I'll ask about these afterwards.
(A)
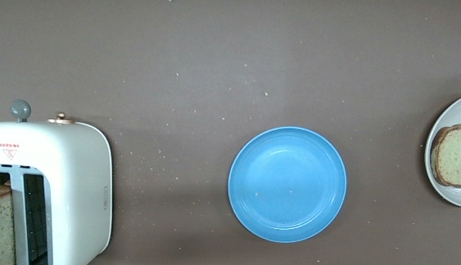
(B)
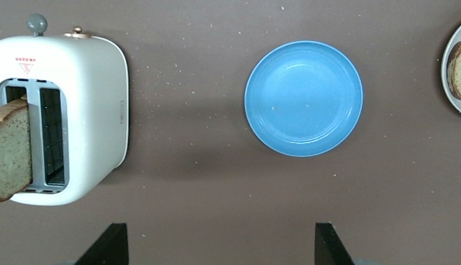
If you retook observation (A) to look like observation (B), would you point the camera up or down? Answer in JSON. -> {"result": "down"}
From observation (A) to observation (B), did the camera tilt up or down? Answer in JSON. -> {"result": "down"}
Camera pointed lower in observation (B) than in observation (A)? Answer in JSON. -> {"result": "yes"}
